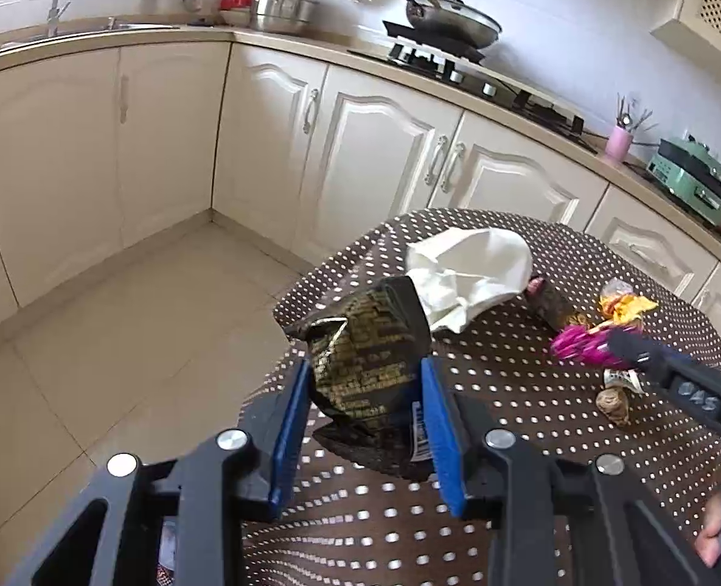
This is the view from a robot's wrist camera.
(1) How far does the spot at (191, 370) lie from the point of view of this shot?
Solution: 93.1cm.
(2) In terms of distance to the camera, which is greater: the spot at (538, 148) or the spot at (229, 364)?
Solution: The spot at (229, 364).
(3) Roughly how far is the spot at (538, 148) from the spot at (191, 370) in the actual scene?
Solution: 105.1cm.
(4) Camera-to-spot at (137, 76) range?
Solution: 77.1cm.
(5) Identify the one closer to the camera: the spot at (275, 116) or the spot at (590, 206).
Solution: The spot at (590, 206).
(6) What's the length of the vector from the spot at (590, 206) to the spot at (229, 364)?
Solution: 103.0cm.
(7) Please estimate how far the spot at (285, 204) lies from the spot at (275, 116).
Solution: 30.0cm.
(8) Depth estimate for the spot at (285, 204), please.
Solution: 122.4cm.
